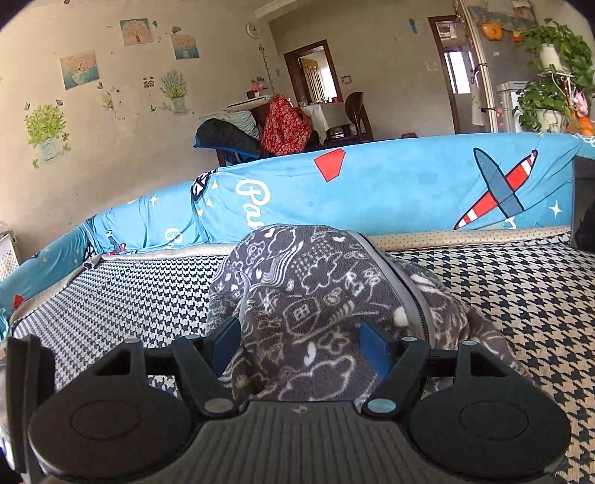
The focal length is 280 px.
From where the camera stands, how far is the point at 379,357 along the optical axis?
0.10 metres

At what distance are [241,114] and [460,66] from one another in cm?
338.2

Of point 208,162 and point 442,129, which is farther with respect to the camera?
point 442,129

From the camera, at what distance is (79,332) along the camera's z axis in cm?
47.0

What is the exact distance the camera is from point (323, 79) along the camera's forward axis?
3.93 m

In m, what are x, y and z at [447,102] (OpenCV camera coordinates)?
(2.146, -2.252, 3.126)

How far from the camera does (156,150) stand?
188.3 cm

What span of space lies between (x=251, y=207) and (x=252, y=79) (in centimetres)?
298.1

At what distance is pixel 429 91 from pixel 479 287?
13.499ft

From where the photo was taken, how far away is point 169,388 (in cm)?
26.8

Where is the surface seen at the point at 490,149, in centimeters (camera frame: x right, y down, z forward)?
(31.2, -17.7, 34.8)

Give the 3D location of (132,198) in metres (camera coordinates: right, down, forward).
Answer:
(-1.233, -0.442, 1.753)

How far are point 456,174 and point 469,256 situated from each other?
0.456ft

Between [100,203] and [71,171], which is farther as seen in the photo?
[100,203]

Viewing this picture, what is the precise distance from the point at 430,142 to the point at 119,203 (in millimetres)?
1988

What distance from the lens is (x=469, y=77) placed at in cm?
282.7

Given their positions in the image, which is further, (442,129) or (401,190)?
(442,129)

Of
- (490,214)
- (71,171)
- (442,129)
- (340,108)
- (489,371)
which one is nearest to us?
(489,371)

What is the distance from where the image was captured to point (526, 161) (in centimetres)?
31.9

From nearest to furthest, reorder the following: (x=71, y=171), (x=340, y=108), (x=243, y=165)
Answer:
(x=243, y=165) < (x=71, y=171) < (x=340, y=108)

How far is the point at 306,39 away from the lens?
345.8cm

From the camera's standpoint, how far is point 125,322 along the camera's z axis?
1.516 ft

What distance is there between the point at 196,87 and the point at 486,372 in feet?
9.28
